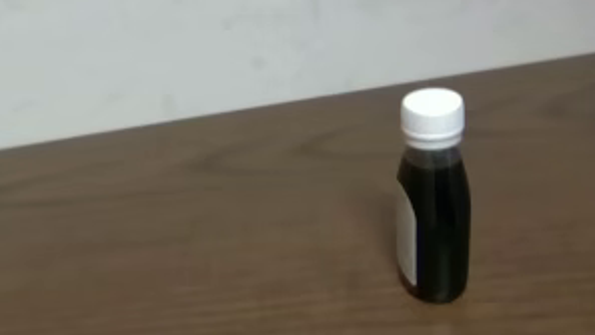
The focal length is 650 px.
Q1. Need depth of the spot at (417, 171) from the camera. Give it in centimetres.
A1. 33.2 centimetres

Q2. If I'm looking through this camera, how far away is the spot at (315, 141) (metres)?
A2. 0.547 metres

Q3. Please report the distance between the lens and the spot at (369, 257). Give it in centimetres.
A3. 40.5 centimetres

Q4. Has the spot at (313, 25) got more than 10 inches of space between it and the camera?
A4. yes

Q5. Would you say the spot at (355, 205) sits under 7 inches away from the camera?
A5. no

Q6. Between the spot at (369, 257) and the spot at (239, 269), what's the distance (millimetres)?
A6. 81 millimetres

